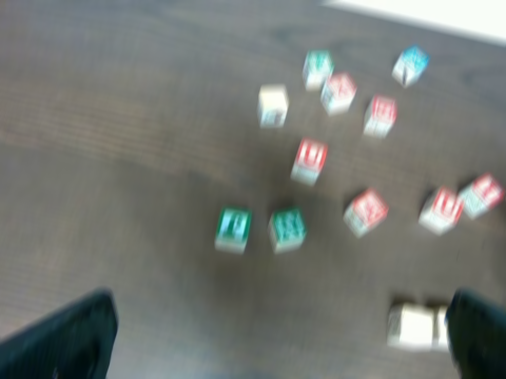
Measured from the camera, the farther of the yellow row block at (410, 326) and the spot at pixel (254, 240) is the spot at pixel (254, 240).
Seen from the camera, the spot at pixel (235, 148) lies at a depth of 40.5 centimetres.
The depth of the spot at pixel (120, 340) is 31.1 centimetres.
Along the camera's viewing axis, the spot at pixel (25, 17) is 47.4 centimetres out.
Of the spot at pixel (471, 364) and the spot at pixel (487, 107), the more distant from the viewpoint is the spot at pixel (487, 107).
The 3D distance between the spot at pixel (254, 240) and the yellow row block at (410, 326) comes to 16.9 centimetres.
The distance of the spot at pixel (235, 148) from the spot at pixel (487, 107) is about 36.7 centimetres.
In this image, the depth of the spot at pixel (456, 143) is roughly 43.2 centimetres.
